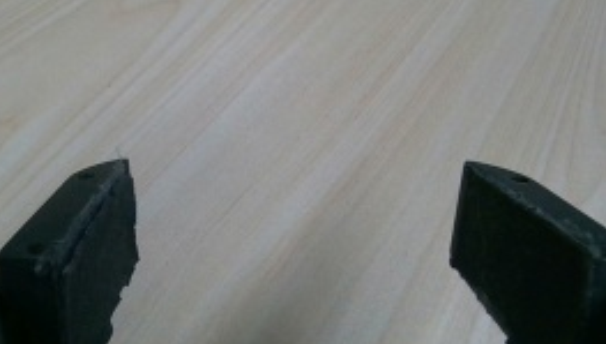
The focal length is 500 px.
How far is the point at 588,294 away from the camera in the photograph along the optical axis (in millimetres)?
73

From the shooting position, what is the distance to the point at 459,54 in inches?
8.45

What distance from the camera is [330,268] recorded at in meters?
0.156

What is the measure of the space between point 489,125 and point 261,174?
0.300 feet

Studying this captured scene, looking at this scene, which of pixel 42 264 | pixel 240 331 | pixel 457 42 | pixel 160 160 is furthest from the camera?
pixel 457 42

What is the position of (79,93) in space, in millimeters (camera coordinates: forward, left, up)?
(169, 79, 28)

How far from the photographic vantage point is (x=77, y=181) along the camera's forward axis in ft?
0.278

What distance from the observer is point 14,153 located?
0.503ft

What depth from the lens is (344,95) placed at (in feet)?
0.629

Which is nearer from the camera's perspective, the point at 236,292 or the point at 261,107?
the point at 236,292

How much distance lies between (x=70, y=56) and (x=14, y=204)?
6.1 centimetres

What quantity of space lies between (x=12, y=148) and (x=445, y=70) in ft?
0.541

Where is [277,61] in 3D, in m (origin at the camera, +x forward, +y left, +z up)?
(0.194, 0.010, 0.043)

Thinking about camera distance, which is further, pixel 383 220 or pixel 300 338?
pixel 383 220

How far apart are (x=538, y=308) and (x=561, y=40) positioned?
0.185 m

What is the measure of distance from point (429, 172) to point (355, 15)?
0.078 metres

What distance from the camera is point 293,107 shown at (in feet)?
0.607

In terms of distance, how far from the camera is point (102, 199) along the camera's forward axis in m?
0.081

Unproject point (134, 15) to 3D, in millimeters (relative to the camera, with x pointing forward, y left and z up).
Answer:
(192, 67, 62)

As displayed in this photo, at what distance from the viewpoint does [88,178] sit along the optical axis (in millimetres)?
86

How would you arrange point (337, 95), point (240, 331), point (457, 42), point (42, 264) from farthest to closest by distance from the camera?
point (457, 42) → point (337, 95) → point (240, 331) → point (42, 264)

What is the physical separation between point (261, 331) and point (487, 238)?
7.3cm
